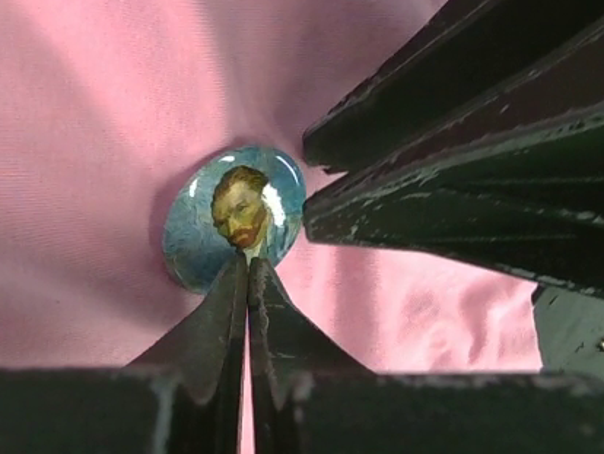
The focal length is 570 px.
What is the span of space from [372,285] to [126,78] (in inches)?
4.14

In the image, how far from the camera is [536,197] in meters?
0.120

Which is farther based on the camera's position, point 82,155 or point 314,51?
point 314,51

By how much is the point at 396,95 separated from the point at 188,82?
49mm

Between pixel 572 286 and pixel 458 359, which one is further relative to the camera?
pixel 458 359

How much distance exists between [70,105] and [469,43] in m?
0.086

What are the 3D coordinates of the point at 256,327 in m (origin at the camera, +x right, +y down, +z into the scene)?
(-0.008, 0.018, 0.101)

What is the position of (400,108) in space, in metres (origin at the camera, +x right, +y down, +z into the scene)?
(0.024, -0.029, 0.139)

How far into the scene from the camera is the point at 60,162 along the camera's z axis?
11.6 cm

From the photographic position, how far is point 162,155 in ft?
0.427

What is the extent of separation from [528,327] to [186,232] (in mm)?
182

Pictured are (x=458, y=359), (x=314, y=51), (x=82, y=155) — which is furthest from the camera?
(x=458, y=359)

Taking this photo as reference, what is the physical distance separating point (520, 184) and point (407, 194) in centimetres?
2.3

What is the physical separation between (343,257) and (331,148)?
43 mm

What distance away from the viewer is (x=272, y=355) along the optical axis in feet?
0.282

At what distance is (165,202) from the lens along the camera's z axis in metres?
0.134

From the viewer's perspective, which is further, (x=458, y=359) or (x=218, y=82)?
(x=458, y=359)

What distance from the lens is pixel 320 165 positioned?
156mm

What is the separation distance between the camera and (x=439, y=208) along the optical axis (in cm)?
12.7

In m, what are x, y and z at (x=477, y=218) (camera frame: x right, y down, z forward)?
(0.039, -0.002, 0.130)

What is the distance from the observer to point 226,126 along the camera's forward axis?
139mm

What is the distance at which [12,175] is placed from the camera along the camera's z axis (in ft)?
0.361

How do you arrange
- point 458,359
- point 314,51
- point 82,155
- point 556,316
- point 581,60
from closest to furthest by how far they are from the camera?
point 581,60, point 82,155, point 314,51, point 458,359, point 556,316
